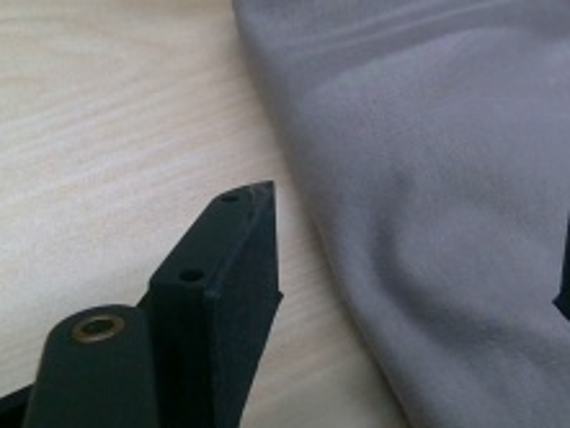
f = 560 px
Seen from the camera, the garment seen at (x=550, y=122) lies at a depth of 16.9 cm.
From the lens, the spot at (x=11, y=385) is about 14.4 cm away.
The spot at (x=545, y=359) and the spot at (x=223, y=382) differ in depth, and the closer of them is the spot at (x=223, y=382).
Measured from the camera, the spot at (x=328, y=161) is 15.4 cm away.
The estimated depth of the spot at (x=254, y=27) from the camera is 17.3 cm.
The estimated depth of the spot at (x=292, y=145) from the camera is 16.3 cm.
